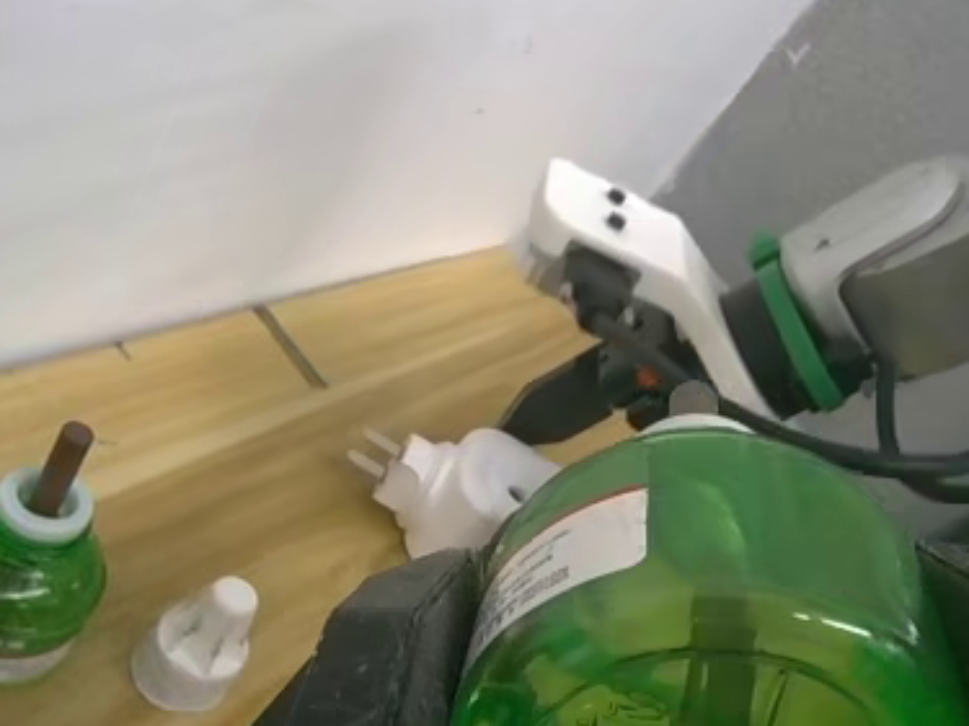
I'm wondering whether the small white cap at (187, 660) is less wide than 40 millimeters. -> yes
